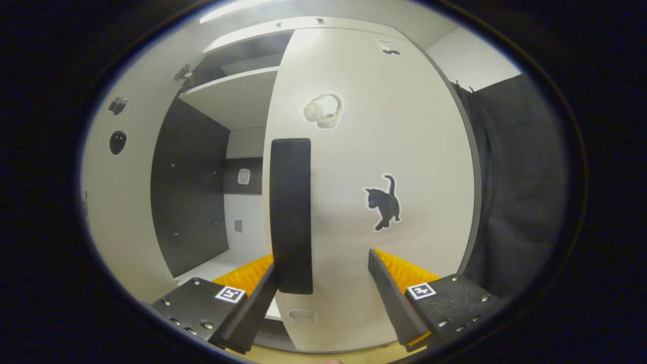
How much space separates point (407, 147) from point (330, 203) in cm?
10.0

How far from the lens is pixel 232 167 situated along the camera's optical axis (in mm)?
437

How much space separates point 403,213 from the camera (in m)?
0.141

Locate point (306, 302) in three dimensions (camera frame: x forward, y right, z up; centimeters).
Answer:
(13.7, -1.9, -14.8)

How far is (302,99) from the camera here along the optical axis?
14.3 centimetres

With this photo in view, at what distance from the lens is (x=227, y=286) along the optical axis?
0.213 feet

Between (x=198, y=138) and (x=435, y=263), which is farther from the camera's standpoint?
(x=198, y=138)

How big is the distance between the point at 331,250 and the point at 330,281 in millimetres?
43

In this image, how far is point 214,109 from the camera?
11.22 inches

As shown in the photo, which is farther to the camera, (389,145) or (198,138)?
(198,138)

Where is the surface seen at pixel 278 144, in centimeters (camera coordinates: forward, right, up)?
(10.9, -3.3, 3.4)

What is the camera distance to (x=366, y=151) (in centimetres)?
14.2

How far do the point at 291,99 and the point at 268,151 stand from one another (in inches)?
2.71

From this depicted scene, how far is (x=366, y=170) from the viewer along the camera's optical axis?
0.464 feet

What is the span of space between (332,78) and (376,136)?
94 mm

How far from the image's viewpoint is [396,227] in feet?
0.461
